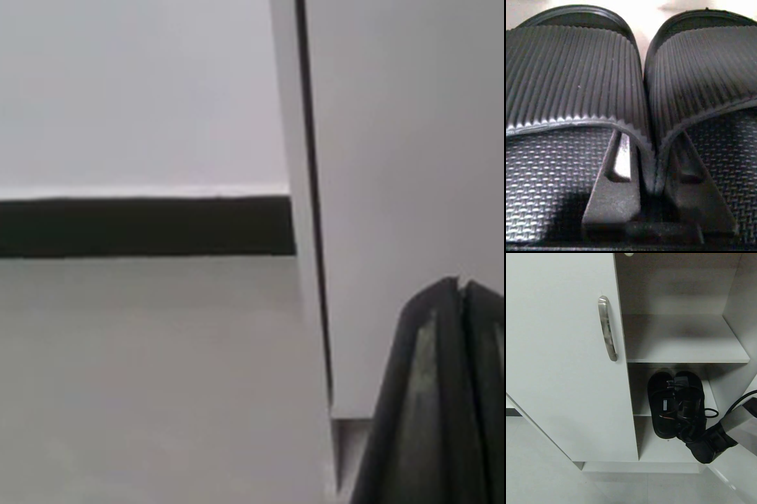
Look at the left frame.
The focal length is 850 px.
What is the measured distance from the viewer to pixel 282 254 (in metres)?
0.830

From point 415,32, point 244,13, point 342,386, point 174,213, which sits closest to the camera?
point 415,32

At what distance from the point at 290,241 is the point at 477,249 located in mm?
395

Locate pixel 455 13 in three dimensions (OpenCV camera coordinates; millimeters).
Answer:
(82, -95, 342)

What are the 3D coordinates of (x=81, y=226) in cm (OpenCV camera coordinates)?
(-15.6, -2.2, 82.3)

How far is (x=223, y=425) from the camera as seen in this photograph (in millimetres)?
731

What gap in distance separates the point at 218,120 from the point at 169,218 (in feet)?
0.378

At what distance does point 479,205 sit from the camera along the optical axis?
415 mm

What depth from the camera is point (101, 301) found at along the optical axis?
823mm

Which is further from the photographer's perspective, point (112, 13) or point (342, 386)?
point (112, 13)

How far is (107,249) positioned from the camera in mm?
841

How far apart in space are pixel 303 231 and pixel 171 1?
31.2 centimetres

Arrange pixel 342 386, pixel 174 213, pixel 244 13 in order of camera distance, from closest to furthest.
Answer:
1. pixel 342 386
2. pixel 244 13
3. pixel 174 213

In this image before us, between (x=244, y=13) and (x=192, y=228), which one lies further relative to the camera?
(x=192, y=228)

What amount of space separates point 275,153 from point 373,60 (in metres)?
0.402

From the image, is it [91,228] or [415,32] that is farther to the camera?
[91,228]

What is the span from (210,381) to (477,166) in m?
0.419

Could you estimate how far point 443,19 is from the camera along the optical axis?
34.4 cm

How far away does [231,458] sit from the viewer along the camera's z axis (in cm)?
71.1

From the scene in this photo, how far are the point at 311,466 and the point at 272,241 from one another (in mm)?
228

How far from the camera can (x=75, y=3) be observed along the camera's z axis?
684 mm

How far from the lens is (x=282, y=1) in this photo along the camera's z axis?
34.0 centimetres

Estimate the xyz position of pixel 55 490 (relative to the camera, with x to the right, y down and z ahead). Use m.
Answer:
(-0.161, 0.197, 0.710)
